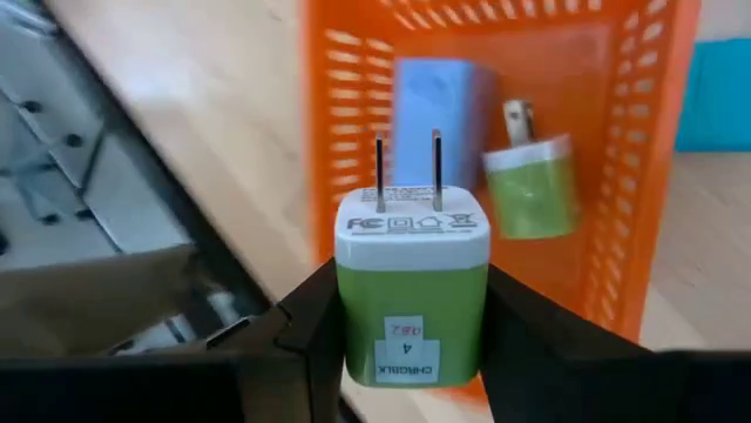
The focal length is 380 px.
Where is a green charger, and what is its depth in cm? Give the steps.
Pixel: (411, 229)
Endpoints: (337, 264), (488, 257)
Apparent span = sqrt((488 - 337)^2 + (264 - 257)^2) = 151 px
True span ≈ 3.0 cm
Depth = focal length * true span / apparent span = 380 * 3.0 / 151 = 7.5 cm
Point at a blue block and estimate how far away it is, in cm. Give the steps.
Pixel: (716, 122)
Endpoints: (713, 41), (713, 150)
Apparent span = 150 - 41 = 109 px
True span ≈ 3.4 cm
Depth = focal length * true span / apparent span = 380 * 3.4 / 109 = 11.9 cm
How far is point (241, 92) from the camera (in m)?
0.229
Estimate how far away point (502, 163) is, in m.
0.142
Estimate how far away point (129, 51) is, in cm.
26.9
